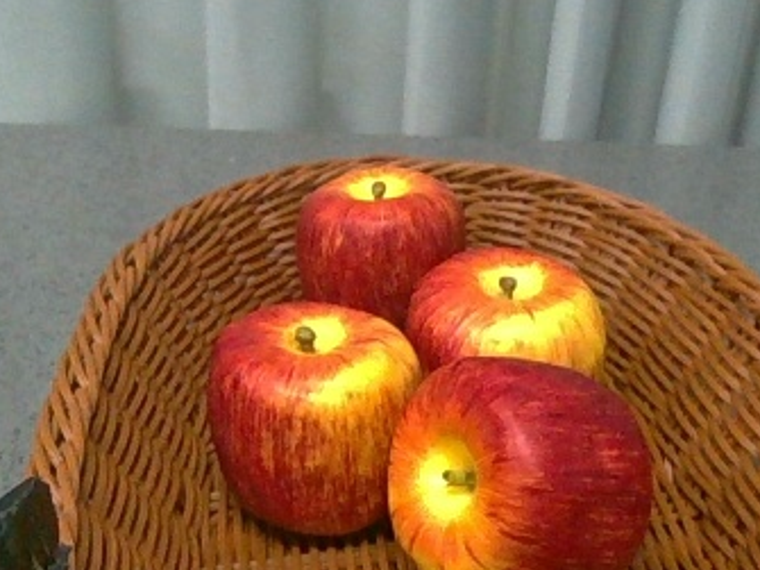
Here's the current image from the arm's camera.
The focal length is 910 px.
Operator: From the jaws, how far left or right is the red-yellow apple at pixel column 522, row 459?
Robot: Right: 37 millimeters
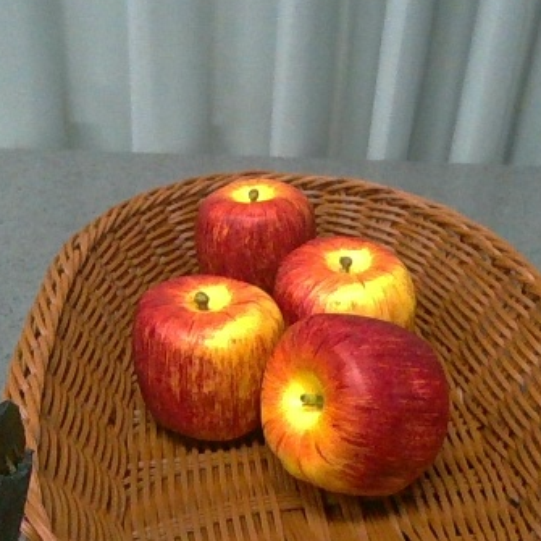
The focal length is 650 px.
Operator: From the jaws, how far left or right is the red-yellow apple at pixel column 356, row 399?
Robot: Right: 36 millimeters
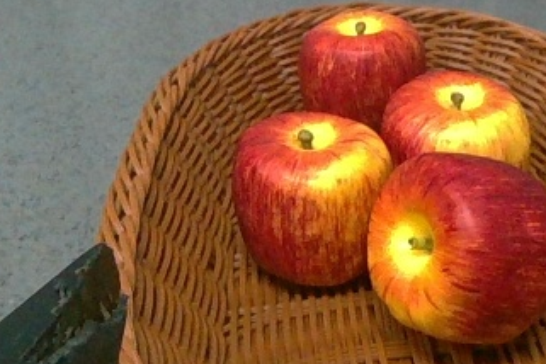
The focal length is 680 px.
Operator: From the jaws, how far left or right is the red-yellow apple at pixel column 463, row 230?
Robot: Right: 35 millimeters
